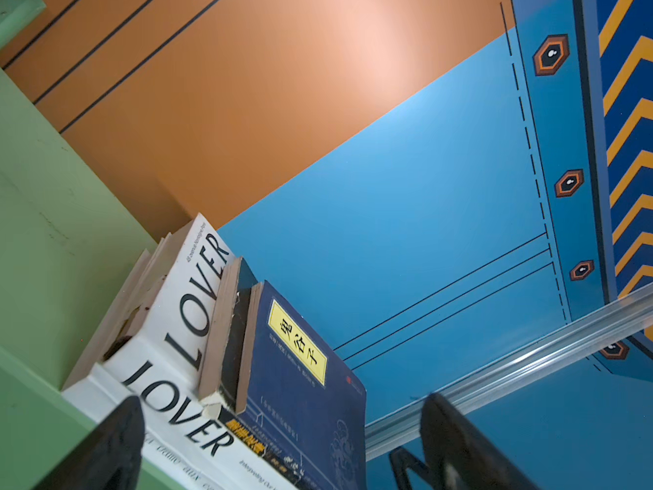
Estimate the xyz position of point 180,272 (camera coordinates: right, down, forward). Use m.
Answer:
(-0.120, 0.021, 0.256)

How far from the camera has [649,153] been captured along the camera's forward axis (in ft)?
1.82

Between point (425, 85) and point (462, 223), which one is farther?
point (462, 223)

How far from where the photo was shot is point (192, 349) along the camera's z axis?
23.0 centimetres

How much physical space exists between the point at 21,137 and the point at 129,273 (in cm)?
14.2

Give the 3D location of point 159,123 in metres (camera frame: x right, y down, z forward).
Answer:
(-0.199, -0.135, 0.363)

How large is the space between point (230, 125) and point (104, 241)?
18.9 cm

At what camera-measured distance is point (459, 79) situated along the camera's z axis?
1.391ft

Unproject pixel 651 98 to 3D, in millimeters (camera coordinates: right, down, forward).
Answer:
(436, -188, 502)

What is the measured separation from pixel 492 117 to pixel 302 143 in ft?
0.84

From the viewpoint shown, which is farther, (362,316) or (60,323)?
(362,316)

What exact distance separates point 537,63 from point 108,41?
50.4 centimetres

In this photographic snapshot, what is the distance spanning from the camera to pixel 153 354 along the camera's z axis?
19.7 centimetres

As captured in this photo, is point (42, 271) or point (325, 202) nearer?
point (42, 271)

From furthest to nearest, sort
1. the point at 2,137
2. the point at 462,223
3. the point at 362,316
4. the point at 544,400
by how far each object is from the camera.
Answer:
1. the point at 544,400
2. the point at 362,316
3. the point at 462,223
4. the point at 2,137

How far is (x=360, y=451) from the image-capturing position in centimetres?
34.7

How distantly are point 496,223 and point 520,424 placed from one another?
1.286 ft

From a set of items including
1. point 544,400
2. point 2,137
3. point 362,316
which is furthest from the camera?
point 544,400

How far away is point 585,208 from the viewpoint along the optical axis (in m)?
0.59

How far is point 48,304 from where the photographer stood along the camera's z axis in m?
0.21

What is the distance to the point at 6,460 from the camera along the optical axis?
0.27m

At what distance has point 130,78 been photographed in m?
0.33

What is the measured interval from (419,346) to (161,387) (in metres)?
0.57
